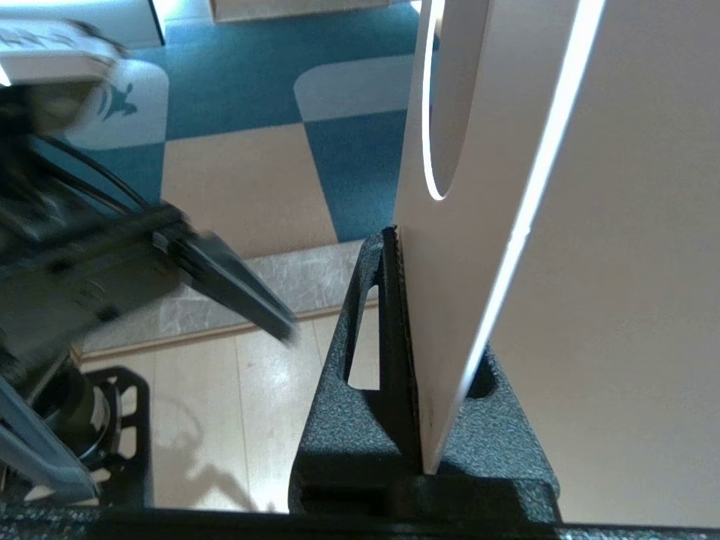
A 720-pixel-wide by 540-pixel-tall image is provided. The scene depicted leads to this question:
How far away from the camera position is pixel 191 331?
1.198 meters

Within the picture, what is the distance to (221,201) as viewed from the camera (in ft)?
5.026

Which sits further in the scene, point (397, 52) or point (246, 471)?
point (397, 52)

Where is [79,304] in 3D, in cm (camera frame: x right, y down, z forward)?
(-12.4, 1.5, 21.0)

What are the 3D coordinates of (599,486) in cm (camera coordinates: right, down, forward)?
(27.7, 25.1, 56.1)

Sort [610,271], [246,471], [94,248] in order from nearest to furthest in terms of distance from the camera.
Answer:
1. [94,248]
2. [610,271]
3. [246,471]

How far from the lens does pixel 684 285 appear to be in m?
0.399

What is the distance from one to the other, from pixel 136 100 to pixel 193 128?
1.158 feet

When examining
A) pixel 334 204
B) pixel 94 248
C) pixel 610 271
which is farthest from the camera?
pixel 334 204

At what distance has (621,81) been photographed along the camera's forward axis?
441mm

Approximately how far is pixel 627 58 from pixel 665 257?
179 millimetres

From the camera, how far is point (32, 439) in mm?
166

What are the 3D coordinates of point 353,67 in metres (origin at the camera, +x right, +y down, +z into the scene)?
(-0.030, -0.853, 2.046)

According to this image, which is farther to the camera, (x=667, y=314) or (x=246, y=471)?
(x=246, y=471)

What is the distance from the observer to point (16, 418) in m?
0.164

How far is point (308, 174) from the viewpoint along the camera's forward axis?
1.606 meters

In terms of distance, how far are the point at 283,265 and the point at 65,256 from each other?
1.130 metres

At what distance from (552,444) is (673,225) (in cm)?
38.2

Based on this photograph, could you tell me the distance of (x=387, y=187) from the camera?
60.95 inches

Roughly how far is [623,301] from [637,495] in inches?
7.88

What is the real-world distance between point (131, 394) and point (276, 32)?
2.148m

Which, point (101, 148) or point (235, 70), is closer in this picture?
point (101, 148)

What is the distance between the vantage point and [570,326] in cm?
58.5
